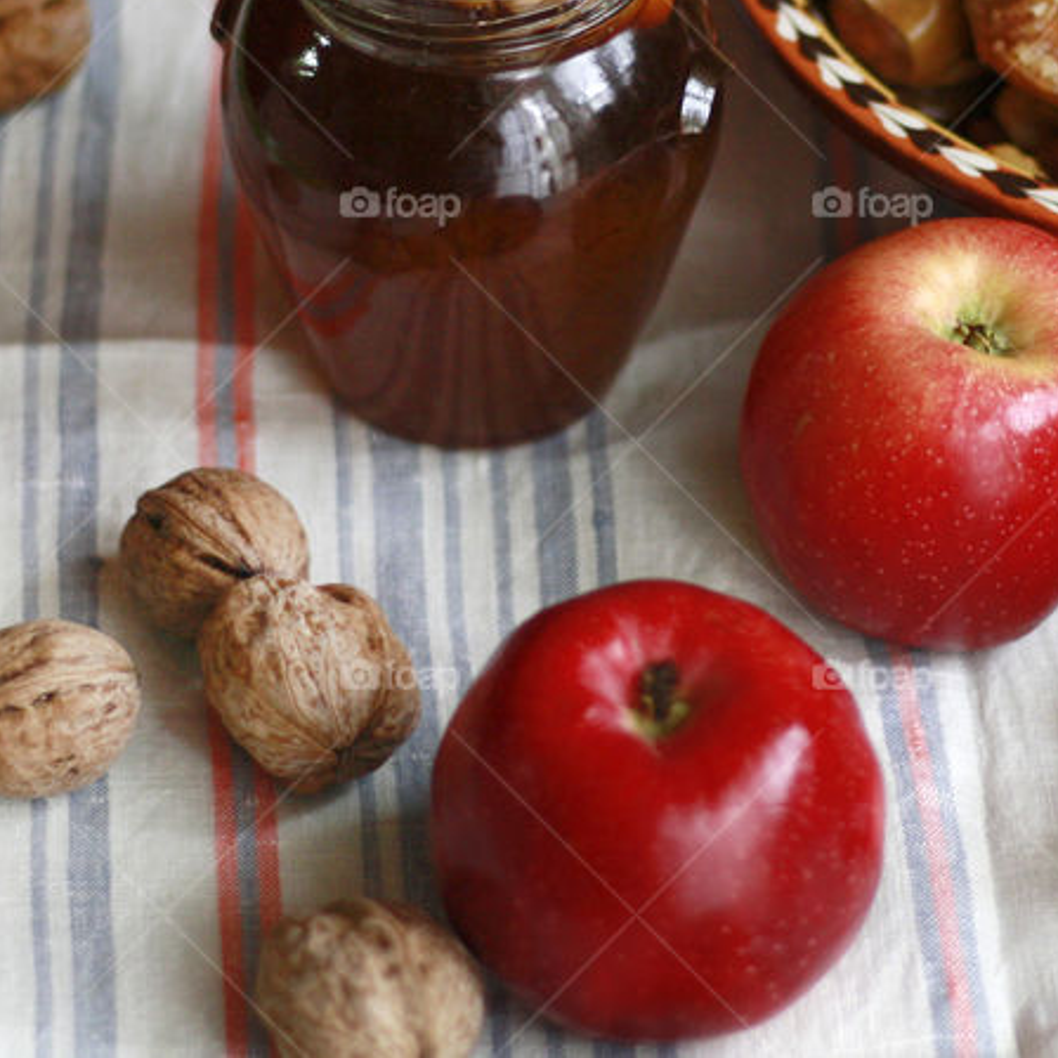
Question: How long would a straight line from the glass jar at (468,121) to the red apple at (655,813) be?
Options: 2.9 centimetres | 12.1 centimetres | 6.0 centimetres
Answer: 12.1 centimetres

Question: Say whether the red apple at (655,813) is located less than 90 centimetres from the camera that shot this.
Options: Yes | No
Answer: Yes

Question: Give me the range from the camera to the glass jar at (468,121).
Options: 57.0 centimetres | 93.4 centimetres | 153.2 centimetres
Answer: 57.0 centimetres

